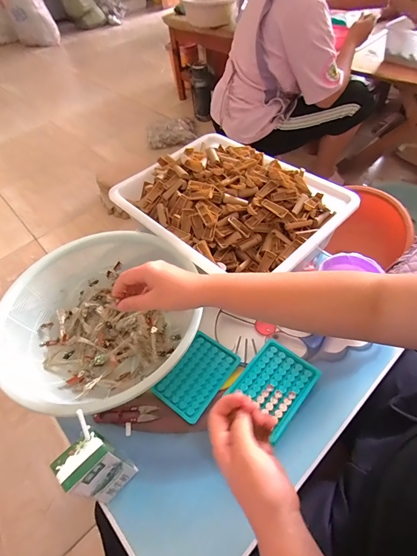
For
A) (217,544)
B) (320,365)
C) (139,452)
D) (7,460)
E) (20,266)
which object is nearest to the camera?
(217,544)

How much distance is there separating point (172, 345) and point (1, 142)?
2.41m

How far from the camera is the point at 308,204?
0.63 m

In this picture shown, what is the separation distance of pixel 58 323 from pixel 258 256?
15.38 inches

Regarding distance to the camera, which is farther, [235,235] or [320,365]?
[235,235]

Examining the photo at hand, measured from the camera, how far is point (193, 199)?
617 millimetres

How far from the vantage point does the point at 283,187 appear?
63.6cm

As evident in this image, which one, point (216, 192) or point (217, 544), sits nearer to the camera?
point (217, 544)

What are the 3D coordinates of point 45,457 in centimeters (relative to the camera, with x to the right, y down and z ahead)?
(-45.6, 50.4, 91.5)

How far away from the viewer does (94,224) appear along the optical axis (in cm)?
161.8

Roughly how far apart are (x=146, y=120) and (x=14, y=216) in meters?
1.00

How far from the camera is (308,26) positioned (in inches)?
37.79

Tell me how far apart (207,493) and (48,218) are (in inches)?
64.35

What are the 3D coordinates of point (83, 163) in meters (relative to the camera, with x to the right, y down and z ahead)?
(-0.750, -0.688, 1.934)

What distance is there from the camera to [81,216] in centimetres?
170.1

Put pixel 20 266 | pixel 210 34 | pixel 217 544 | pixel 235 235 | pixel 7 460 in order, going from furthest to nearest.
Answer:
pixel 210 34
pixel 20 266
pixel 7 460
pixel 235 235
pixel 217 544

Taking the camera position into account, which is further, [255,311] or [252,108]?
[252,108]

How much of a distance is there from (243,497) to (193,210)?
1.470ft

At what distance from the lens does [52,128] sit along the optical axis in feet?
8.06

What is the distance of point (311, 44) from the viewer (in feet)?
3.29

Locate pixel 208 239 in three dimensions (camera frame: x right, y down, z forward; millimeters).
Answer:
(0, -72, 589)

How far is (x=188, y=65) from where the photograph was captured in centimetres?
221.0

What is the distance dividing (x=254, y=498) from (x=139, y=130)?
2117 millimetres
